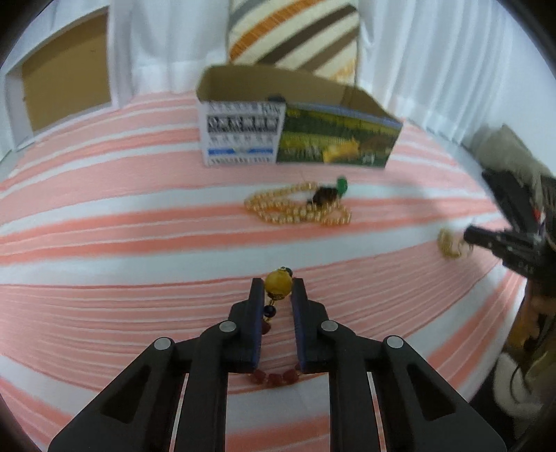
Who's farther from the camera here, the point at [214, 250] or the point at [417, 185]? The point at [417, 185] is more distant.
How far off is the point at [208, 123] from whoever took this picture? Estimated at 19.5 centimeters.
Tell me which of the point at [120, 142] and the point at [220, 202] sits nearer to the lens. The closer one is the point at [220, 202].
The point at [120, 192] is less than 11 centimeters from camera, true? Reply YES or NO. NO
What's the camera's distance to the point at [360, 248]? It's roughly 19.1 centimeters from the lens.
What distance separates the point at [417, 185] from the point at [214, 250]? About 33.7 centimeters, straight-line.
